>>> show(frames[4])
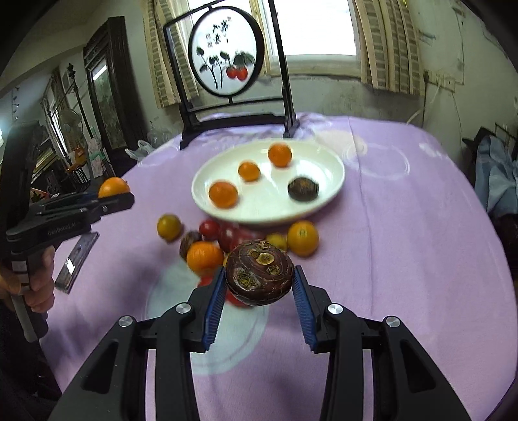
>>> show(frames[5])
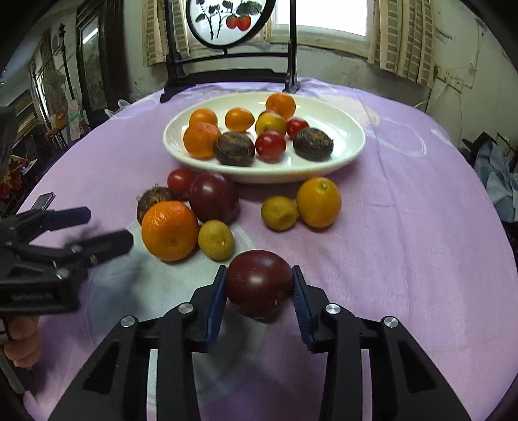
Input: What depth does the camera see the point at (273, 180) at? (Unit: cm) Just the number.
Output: 16.0
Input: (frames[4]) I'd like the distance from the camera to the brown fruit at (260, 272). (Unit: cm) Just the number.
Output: 10.6
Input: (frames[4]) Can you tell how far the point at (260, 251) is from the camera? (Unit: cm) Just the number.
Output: 11.6
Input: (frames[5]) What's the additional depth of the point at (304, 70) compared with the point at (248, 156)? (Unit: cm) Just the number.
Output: 62.8
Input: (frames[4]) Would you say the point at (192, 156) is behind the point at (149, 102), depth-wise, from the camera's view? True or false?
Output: false
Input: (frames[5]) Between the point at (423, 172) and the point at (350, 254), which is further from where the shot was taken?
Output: point at (423, 172)
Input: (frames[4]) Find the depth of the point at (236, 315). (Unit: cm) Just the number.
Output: 18.8
